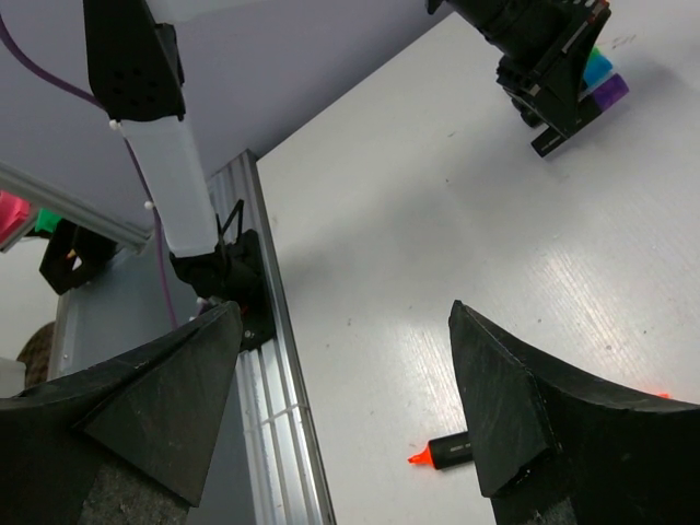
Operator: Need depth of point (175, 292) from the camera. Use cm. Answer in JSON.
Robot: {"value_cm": 75.3}
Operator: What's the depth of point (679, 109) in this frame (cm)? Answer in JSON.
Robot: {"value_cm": 43.2}
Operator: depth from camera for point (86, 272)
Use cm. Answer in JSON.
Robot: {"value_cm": 89.3}
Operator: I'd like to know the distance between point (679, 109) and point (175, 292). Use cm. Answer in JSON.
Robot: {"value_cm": 75.3}
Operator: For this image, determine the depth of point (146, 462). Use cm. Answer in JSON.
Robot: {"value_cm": 8.5}
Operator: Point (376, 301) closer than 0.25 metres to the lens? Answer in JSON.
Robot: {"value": false}
